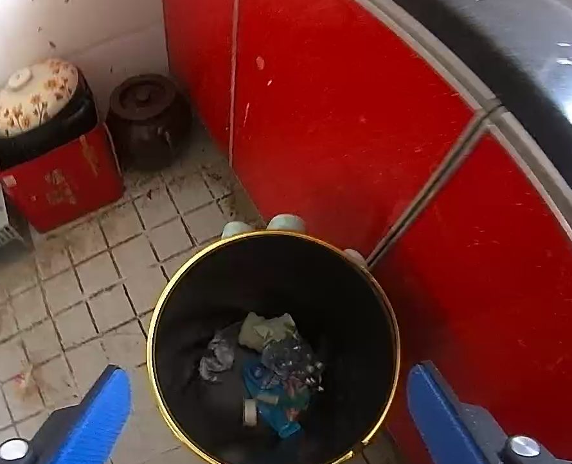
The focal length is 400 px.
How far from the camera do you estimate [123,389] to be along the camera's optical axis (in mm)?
101

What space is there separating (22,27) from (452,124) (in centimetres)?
87.2

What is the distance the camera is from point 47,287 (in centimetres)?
81.5

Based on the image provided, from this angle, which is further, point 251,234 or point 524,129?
point 251,234

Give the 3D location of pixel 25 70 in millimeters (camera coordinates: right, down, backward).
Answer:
(-547, -362, -663)

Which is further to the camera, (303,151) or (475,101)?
(303,151)

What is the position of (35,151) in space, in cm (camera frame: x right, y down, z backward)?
(-50.3, -17.4, -67.6)

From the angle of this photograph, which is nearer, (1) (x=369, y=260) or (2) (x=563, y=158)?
(2) (x=563, y=158)

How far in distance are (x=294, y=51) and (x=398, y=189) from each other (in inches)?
8.13

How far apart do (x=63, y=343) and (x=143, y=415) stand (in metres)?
0.249

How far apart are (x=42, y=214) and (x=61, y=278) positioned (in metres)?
0.163

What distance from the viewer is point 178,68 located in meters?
0.913

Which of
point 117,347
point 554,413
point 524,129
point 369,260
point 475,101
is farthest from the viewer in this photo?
point 117,347

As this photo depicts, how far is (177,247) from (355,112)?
0.633 metres

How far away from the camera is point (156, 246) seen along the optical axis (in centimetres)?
90.6

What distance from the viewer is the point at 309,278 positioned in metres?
0.470

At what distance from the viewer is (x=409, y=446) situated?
2.080 ft

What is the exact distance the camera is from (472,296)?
0.344 metres

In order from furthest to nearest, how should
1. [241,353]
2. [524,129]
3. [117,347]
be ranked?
1. [117,347]
2. [241,353]
3. [524,129]

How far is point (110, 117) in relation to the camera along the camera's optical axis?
850 mm

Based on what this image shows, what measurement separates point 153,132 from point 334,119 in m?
0.564

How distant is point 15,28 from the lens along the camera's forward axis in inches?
24.94

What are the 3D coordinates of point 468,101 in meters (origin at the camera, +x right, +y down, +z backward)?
(0.131, -0.095, -0.253)
